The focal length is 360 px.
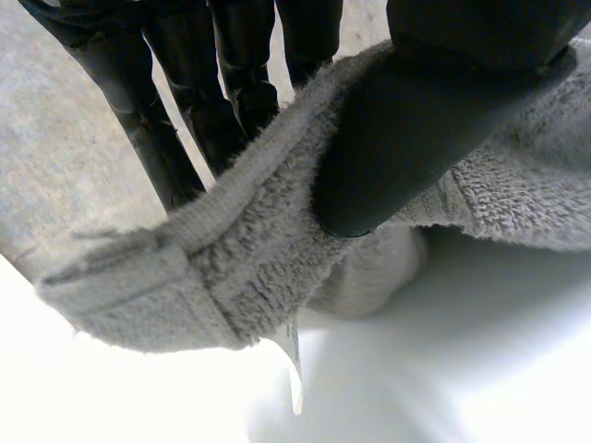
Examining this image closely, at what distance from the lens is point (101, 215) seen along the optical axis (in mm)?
564

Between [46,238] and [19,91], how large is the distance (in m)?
0.211

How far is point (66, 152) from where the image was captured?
53.1cm

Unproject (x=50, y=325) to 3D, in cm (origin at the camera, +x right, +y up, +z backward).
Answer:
(-35.2, -14.4, -51.4)

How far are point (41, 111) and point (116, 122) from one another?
0.321 ft

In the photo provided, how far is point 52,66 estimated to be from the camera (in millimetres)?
504

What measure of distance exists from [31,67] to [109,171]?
6.54 inches

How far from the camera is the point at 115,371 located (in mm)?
377

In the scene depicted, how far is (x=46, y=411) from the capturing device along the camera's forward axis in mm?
382

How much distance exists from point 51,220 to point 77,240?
1.82 inches

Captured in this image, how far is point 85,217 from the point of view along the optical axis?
0.557 meters

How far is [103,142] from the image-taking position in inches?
21.43

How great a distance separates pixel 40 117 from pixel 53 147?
0.043 m

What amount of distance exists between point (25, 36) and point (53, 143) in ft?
0.466

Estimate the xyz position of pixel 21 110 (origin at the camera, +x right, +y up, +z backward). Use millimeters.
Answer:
(-385, 160, -503)

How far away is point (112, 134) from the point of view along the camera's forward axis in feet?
1.791

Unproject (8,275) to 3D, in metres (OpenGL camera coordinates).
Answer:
(-0.401, -0.071, -0.501)

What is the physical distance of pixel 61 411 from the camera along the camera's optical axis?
365 mm
